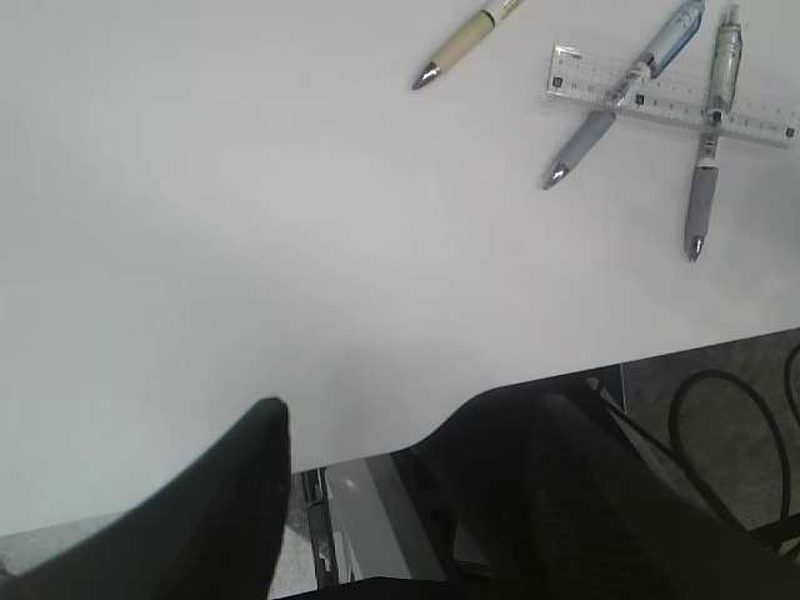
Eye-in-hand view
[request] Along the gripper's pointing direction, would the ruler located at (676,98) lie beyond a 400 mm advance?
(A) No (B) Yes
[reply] (A) No
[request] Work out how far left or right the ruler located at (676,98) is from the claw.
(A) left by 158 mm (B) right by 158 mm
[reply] (B) right by 158 mm
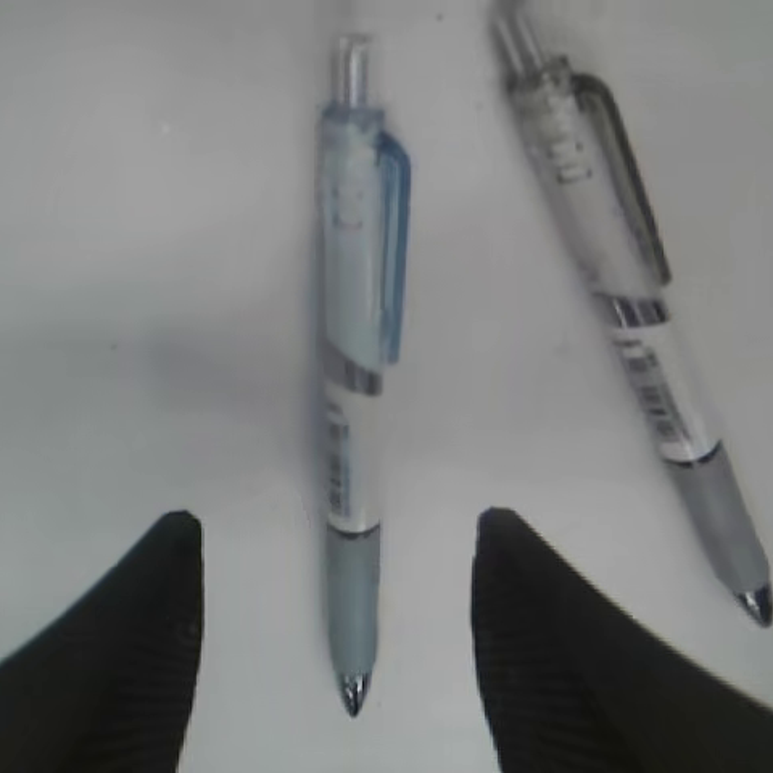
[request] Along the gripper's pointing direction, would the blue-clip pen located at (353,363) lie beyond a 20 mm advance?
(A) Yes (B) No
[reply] (A) Yes
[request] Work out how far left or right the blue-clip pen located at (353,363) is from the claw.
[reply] right by 3 mm
